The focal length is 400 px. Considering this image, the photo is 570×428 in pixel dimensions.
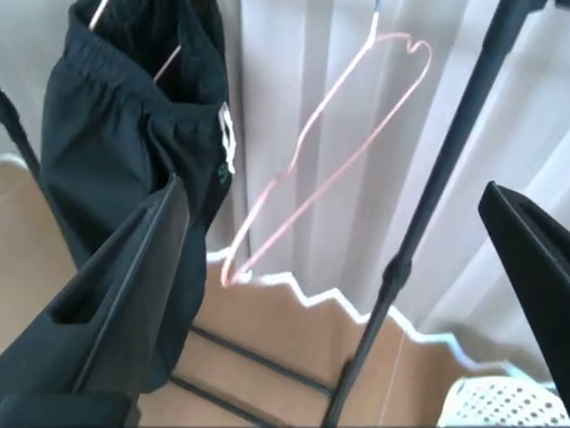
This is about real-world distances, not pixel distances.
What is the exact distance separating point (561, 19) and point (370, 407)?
1083mm

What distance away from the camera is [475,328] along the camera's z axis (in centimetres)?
123.2

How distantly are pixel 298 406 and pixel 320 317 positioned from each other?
0.311m

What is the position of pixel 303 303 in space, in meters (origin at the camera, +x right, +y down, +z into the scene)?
(0.069, 0.320, 1.422)

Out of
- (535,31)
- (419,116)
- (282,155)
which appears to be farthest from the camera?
(282,155)

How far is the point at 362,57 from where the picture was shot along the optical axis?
0.778 m

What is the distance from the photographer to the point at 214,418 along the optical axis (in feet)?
3.758

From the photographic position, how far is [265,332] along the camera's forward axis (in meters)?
1.340

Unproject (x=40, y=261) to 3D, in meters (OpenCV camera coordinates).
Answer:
(-0.895, 0.174, 1.491)

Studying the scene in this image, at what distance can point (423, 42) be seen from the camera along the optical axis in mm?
685

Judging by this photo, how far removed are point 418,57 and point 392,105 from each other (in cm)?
12.1

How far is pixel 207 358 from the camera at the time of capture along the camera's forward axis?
1.272m

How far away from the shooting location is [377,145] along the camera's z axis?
0.917m

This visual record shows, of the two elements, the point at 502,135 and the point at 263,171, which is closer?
the point at 502,135

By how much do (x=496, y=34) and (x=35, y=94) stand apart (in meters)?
1.429

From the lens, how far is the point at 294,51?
2.716ft

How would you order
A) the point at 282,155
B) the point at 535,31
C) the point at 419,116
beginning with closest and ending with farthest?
the point at 535,31 < the point at 419,116 < the point at 282,155

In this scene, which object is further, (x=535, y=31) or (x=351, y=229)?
(x=351, y=229)

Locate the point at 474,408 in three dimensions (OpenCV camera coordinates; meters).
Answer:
(0.535, 0.551, 1.084)

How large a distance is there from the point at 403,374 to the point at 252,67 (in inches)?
40.32

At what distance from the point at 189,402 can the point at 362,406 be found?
20.30 inches

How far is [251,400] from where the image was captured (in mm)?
1187

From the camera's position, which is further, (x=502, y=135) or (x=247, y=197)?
(x=247, y=197)
